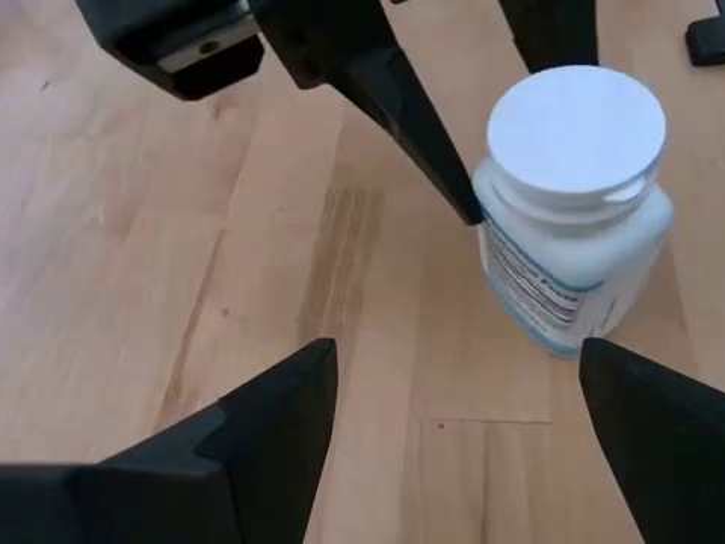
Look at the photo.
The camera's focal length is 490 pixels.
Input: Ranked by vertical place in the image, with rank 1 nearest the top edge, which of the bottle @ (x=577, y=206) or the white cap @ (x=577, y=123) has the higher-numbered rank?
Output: the bottle
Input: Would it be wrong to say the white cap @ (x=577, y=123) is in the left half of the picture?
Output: yes
